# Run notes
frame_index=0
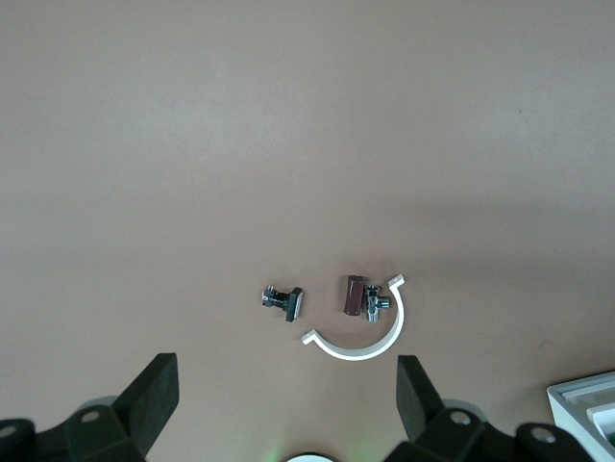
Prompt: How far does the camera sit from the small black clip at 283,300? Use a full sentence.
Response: Along the camera's viewing axis, the small black clip at 283,300 is 0.616 metres out.

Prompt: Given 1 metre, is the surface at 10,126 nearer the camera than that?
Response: yes

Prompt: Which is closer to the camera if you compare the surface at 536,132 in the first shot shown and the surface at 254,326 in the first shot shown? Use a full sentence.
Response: Out of the surface at 536,132 in the first shot shown and the surface at 254,326 in the first shot shown, closest to the camera is the surface at 536,132 in the first shot shown.

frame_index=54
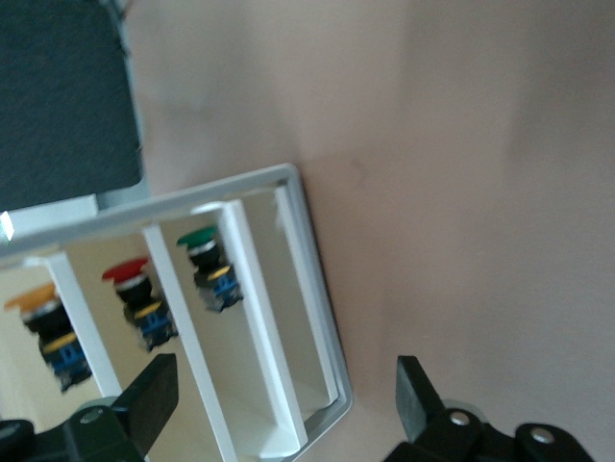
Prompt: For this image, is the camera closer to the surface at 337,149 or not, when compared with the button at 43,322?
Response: no

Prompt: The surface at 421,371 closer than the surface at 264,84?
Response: yes

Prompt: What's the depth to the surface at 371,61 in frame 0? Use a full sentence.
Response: Looking through the camera, the surface at 371,61 in frame 0 is about 0.549 metres away.

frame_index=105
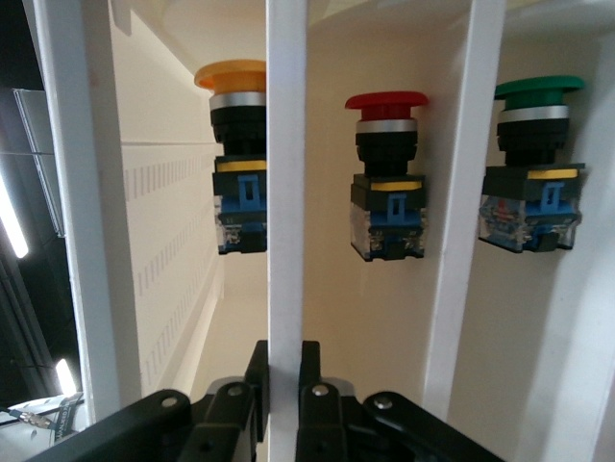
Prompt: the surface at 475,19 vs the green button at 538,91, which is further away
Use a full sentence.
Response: Between the green button at 538,91 and the surface at 475,19, the one that lies farther from the camera is the green button at 538,91.

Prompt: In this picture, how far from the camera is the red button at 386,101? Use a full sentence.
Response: The range from the camera to the red button at 386,101 is 0.164 metres.

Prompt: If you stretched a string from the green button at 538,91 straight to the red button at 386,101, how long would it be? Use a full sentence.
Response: The actual distance between the green button at 538,91 and the red button at 386,101 is close to 0.065 metres.

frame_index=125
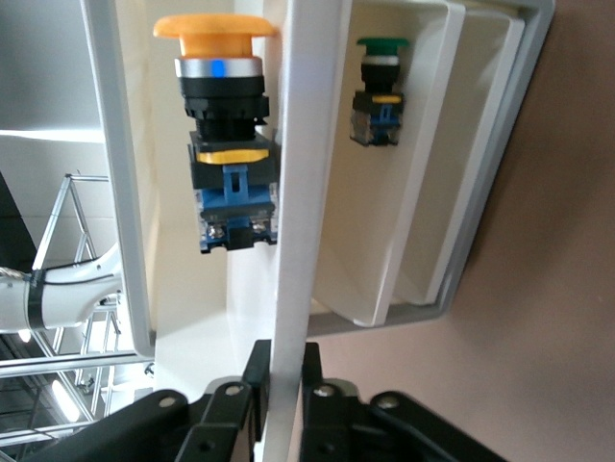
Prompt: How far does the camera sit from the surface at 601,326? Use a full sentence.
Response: The picture puts the surface at 601,326 at a depth of 0.230 metres.

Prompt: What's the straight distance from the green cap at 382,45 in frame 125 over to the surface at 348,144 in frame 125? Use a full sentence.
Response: The green cap at 382,45 in frame 125 and the surface at 348,144 in frame 125 sit about 0.111 metres from each other.

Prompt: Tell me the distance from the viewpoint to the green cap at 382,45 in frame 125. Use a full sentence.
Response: In camera coordinates, the green cap at 382,45 in frame 125 has a depth of 0.263 metres.

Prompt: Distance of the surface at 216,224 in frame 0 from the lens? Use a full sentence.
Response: The surface at 216,224 in frame 0 appears at a camera distance of 0.616 metres.

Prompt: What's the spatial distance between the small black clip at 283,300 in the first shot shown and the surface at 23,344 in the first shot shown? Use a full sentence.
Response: The straight-line distance between the small black clip at 283,300 in the first shot shown and the surface at 23,344 in the first shot shown is 0.504 metres.

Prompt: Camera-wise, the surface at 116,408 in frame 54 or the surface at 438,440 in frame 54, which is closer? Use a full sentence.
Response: For the surface at 116,408 in frame 54 versus the surface at 438,440 in frame 54, closer to the camera is the surface at 438,440 in frame 54.

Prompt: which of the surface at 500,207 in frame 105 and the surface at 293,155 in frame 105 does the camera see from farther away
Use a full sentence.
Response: Between the surface at 500,207 in frame 105 and the surface at 293,155 in frame 105, the object deeper in the scene is the surface at 500,207 in frame 105.

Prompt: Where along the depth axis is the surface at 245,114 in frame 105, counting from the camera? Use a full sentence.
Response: The scene depth at the surface at 245,114 in frame 105 is 0.148 metres.

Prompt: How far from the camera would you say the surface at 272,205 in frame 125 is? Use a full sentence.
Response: Along the camera's viewing axis, the surface at 272,205 in frame 125 is 0.155 metres out.

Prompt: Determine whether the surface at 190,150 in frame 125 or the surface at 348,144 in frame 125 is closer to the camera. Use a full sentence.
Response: Checking the surface at 190,150 in frame 125 against the surface at 348,144 in frame 125, the one with less depth is the surface at 190,150 in frame 125.

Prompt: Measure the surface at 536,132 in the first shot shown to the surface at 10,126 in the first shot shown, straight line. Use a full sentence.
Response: In the real scene, the surface at 536,132 in the first shot shown and the surface at 10,126 in the first shot shown are separated by 0.832 metres, point to point.

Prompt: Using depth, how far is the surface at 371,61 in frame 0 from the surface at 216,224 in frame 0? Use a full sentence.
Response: The distance separating the surface at 371,61 in frame 0 and the surface at 216,224 in frame 0 is roughly 0.350 metres.

